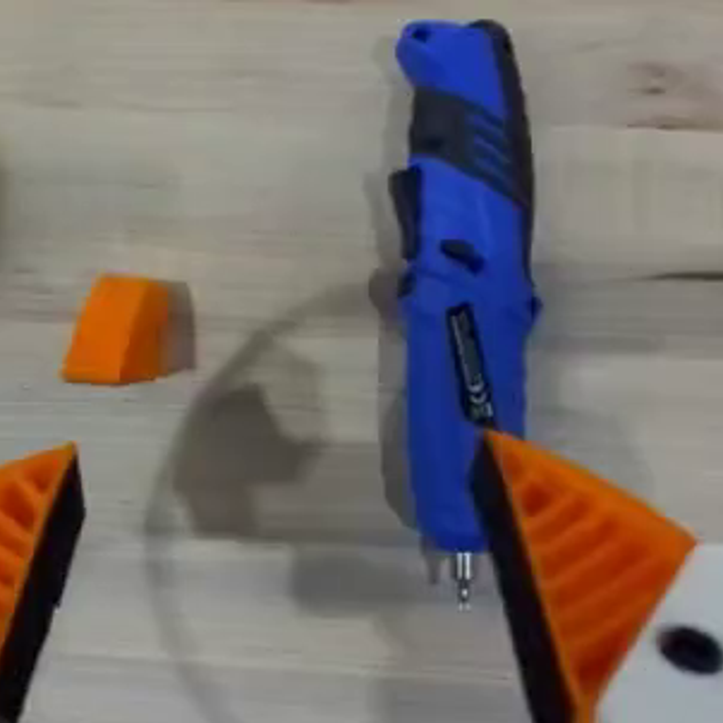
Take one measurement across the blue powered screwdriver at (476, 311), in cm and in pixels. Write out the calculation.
Actual size ~ 5.0 cm
Edge pixels: (402, 314), (536, 310)
Apparent size = sqrt((536 - 402)**2 + (314 - 310)**2) = 134 px
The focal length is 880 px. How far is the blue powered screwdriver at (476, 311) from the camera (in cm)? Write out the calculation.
Distance from the camera = focal length * actual size / apparent size = 880 * 5.0 / 134 = 32.8 cm
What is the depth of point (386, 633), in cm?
37.9
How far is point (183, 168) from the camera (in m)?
0.370
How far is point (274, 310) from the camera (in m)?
0.372
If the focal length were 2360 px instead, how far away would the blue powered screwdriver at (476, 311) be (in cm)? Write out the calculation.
Distance from the camera = focal length * actual size / apparent size = 2360 * 5.0 / 134 = 88.1 cm
